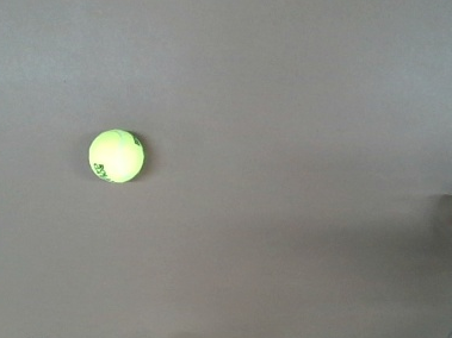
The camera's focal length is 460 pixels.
Input: In which direction, right or left, would the tennis ball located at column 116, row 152 travel across the frame if it were taken away from the middle? Format: JSON
Output: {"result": "left"}
Input: Where would the tennis ball land, bottom or top, once the image is given a quarter-turn counterclockwise? Format: JSON
Output: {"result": "bottom"}
